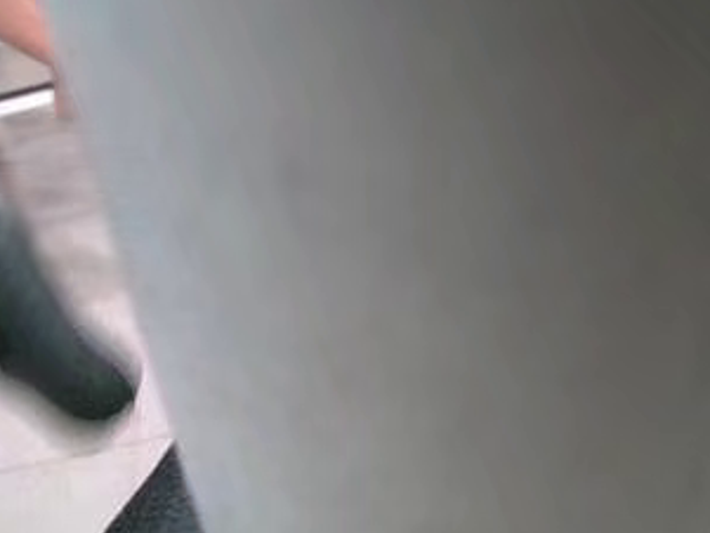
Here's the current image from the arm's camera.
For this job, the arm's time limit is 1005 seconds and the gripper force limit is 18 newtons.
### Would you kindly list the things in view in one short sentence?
There is a large blurry grey surface, a pale floor, a dark rounded shape like a foot or shoe, a skin-coloured patch and a dark speckled patch.

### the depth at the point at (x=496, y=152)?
around 42 millimetres

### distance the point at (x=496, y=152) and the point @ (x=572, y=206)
around 4 millimetres

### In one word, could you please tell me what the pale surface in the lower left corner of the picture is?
Floor

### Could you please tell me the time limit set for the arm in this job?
1005 seconds

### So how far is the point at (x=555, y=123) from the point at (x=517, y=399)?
around 15 millimetres

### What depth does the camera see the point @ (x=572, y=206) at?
around 42 millimetres

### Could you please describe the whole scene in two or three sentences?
A blurry, plain grey surface fills most of the view. Along the left side there is a pale floor with a dark, rounded shape that looks like a foot or shoe, and a bit of something skin-coloured at the top corner. A dark, speckled patch shows near the bottom.

